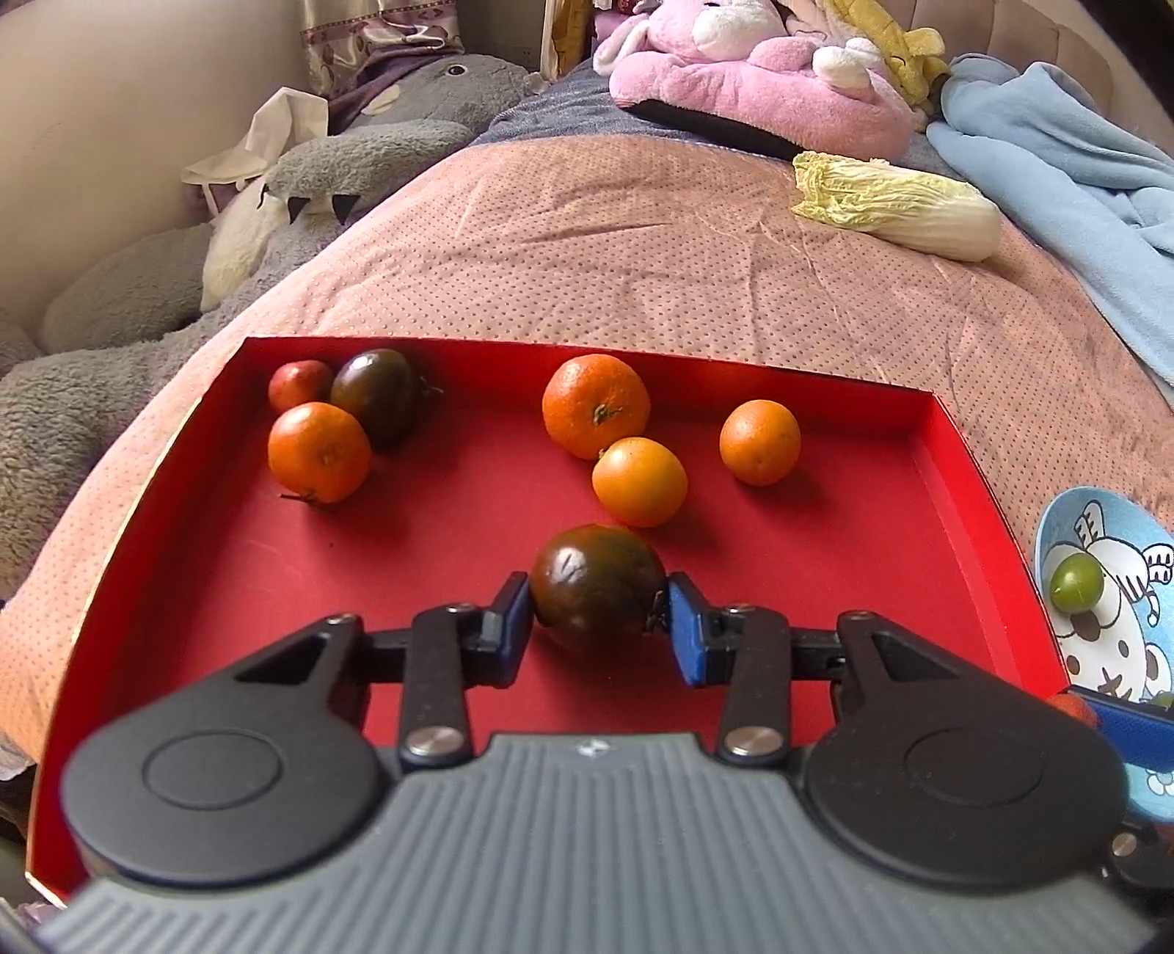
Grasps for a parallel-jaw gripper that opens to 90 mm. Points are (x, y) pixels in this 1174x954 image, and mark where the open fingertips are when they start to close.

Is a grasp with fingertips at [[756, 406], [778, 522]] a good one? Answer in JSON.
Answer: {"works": false, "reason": "blocked"}

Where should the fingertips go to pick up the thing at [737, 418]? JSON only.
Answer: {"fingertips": [[695, 429], [811, 487]]}

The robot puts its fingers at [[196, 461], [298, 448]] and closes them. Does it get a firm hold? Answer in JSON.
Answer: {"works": false, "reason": "finger_hits_object"}

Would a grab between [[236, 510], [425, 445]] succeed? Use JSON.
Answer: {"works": true}

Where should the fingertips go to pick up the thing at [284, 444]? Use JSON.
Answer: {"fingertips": [[265, 469], [398, 484]]}

